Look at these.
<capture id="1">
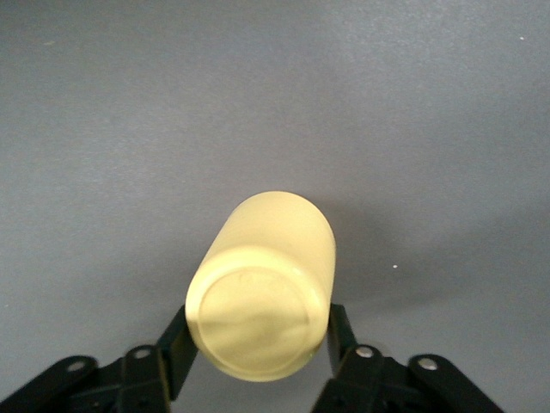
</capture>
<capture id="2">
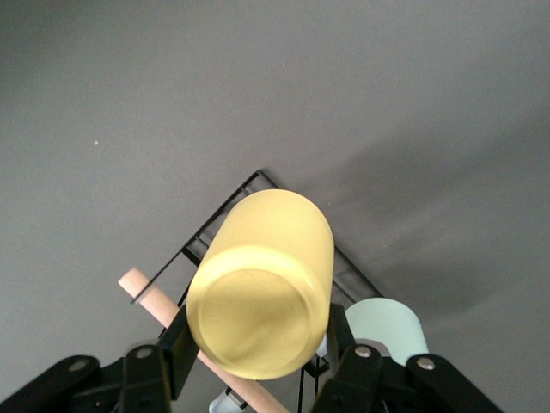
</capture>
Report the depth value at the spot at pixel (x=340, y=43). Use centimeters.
31.2 centimetres
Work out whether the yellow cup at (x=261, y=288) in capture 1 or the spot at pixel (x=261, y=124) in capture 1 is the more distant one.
the spot at pixel (x=261, y=124) in capture 1
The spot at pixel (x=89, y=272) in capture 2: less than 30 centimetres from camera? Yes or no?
no
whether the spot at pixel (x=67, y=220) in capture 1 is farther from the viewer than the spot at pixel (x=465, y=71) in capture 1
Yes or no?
yes
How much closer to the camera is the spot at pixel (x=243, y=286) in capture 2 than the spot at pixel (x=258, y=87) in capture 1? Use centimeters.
7.1 centimetres
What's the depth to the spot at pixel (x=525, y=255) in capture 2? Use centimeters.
34.5 centimetres
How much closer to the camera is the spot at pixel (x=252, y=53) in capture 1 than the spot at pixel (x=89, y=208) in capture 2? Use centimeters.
19.9 centimetres
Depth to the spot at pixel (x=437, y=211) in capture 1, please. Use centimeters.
19.6 centimetres
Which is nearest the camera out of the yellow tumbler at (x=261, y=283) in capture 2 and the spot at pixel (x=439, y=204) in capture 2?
the yellow tumbler at (x=261, y=283) in capture 2
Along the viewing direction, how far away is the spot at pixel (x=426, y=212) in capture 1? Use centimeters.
19.7 centimetres
